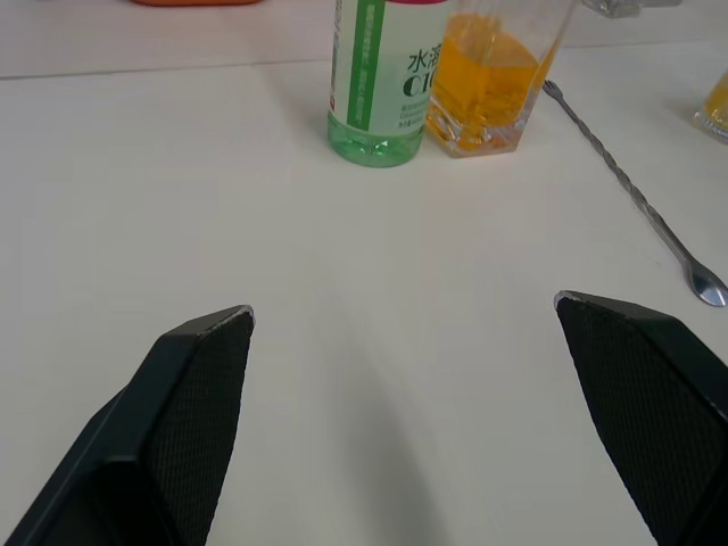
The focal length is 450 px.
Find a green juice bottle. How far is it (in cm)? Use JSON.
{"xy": [388, 40], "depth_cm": 22.6}
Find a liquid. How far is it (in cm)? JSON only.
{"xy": [489, 73], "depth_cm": 26.1}
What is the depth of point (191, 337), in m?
0.075
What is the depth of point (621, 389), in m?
0.078
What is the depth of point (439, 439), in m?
0.167
